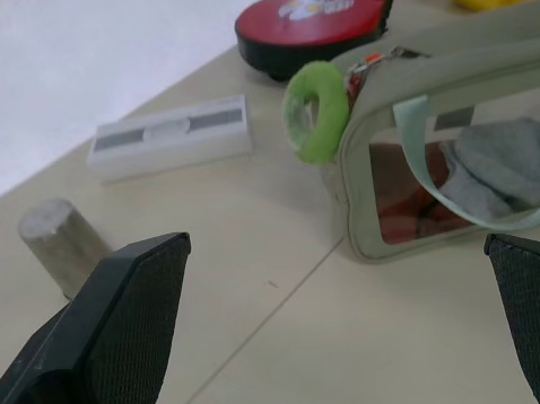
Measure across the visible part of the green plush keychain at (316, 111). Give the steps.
True span ≈ 6.9 cm
Edges: (316, 61), (316, 165)
Span in the image = 165 − 61 = 104 px
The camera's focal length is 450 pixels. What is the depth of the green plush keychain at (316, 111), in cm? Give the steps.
Distance from the camera = focal length × true span ÷ span in the image = 450 × 6.9 ÷ 104 = 29.9 cm
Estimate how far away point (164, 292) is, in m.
0.086
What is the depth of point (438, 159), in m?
0.351
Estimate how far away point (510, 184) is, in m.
0.339
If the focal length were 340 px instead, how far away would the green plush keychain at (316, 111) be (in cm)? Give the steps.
Distance from the camera = focal length × true span ÷ span in the image = 340 × 6.9 ÷ 104 = 22.6 cm
